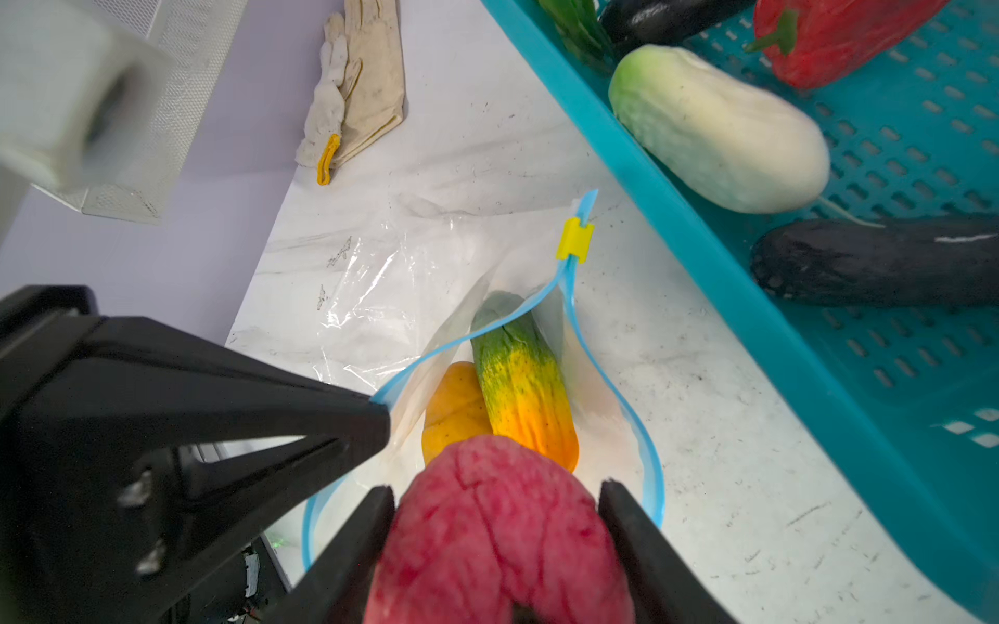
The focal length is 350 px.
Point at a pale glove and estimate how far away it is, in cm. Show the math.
Position in the image: (317, 148)
Edges: (314, 166), (344, 28)
Size in the image = √((344 - 314)² + (166 - 28)²) = 141 px
Physical size ≈ 19.0 cm
Depth = focal length × physical size / size in the image = 350 × 19.0 / 141 = 47.2 cm
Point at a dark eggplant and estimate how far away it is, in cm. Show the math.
Position in the image: (875, 278)
Edges: (874, 227), (875, 306)
Size in the image = √((875 - 874)² + (306 - 227)²) = 79 px
Physical size ≈ 3.2 cm
Depth = focal length × physical size / size in the image = 350 × 3.2 / 79 = 14.2 cm
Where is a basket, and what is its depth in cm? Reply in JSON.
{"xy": [886, 380], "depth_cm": 16.5}
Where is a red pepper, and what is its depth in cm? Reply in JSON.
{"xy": [820, 37], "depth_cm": 16.8}
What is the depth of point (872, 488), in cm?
9.2
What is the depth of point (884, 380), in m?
0.166
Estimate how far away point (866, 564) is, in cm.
16.0
